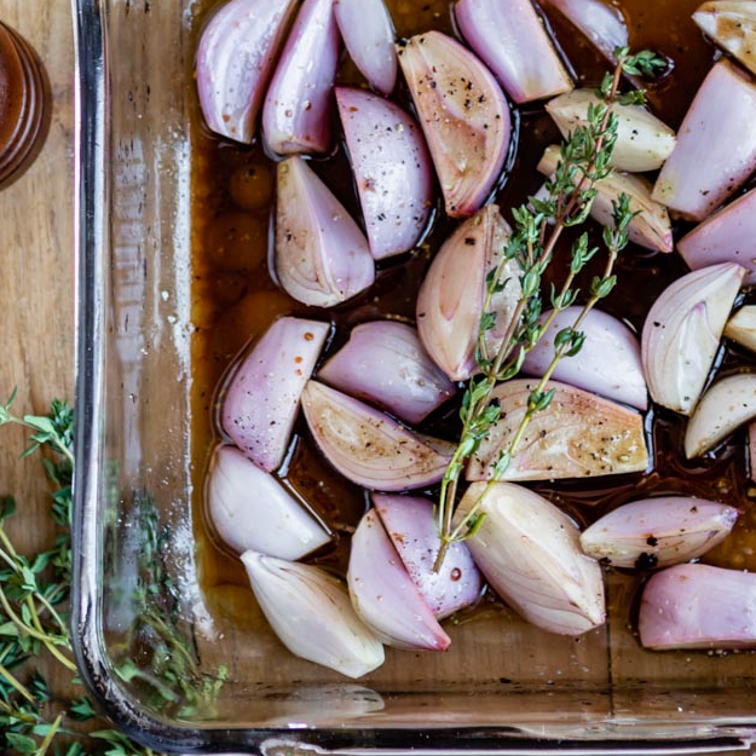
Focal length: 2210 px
What is the direct line distance between the spot at (206,173) and the fresh thyme bunch at pixel (546,287) in cm? Round it. Answer: 9
Estimate depth: the fresh thyme bunch at pixel (546,287). [cm] Round it. Answer: 55
Tell me the distance from the viewpoint to the spot at (206,173). [cm] Round it. Answer: 56
So how far away from us is the spot at (378,146) in this picture in cm? Round it. Answer: 55
